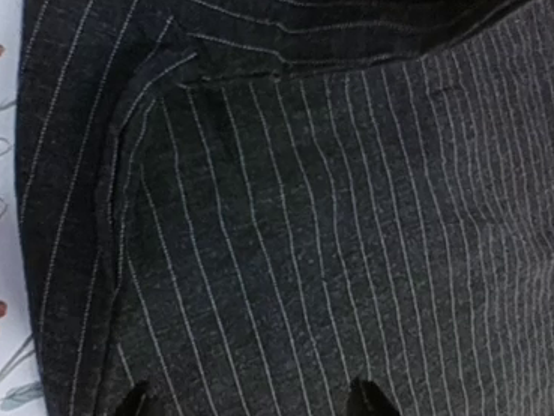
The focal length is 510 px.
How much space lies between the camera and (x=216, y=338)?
163 millimetres

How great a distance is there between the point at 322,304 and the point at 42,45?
0.424ft

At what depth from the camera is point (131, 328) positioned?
0.487 feet

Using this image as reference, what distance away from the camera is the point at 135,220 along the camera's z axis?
149mm

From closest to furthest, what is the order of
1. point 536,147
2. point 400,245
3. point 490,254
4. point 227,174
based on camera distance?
point 227,174
point 400,245
point 490,254
point 536,147

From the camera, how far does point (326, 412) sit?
0.190m

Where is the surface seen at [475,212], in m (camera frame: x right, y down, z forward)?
(0.099, 0.004, 0.245)

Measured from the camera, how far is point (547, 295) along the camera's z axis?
296 millimetres

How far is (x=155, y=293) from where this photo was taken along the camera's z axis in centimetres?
15.2

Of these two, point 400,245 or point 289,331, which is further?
point 400,245

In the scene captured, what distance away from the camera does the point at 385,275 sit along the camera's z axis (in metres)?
0.208

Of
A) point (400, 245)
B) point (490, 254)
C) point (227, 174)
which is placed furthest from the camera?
point (490, 254)

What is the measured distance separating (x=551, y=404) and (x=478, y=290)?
0.148 meters

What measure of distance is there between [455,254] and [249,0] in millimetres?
151

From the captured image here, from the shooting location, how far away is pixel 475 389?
25.0 cm

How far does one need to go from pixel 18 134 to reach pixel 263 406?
0.392 ft

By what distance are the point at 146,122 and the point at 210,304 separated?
0.061 meters

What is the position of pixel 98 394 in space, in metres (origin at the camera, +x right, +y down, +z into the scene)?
(-0.054, 0.058, 0.144)

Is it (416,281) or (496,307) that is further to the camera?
(496,307)

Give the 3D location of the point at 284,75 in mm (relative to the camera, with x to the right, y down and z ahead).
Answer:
(3, -46, 176)

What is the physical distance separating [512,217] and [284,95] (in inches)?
6.53

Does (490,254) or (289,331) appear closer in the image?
(289,331)

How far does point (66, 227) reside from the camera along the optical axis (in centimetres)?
13.9
